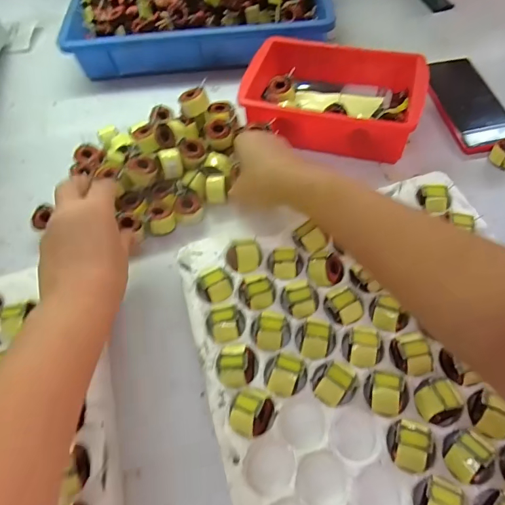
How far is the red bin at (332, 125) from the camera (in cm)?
47.8
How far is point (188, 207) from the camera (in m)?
0.41
